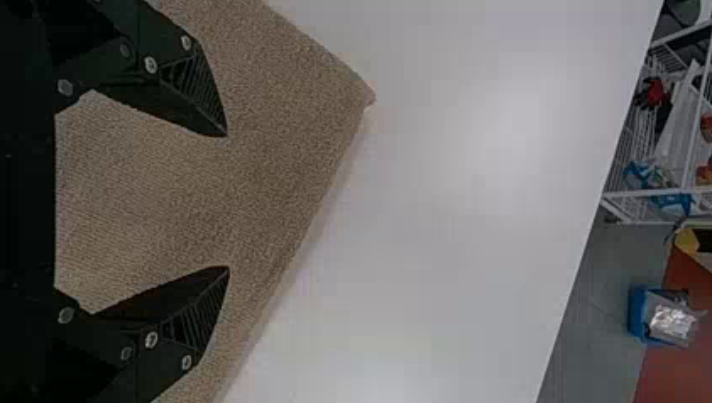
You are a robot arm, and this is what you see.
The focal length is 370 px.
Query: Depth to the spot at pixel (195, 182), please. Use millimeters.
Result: 230 millimeters.
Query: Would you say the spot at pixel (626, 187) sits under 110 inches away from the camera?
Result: Yes.
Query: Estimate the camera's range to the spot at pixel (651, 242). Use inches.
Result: 66.9 inches.
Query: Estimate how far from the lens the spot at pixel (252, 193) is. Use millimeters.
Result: 243 millimeters.
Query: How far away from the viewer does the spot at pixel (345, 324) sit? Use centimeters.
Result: 26.9 centimeters.
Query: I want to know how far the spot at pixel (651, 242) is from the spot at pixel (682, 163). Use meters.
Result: 0.443 meters.
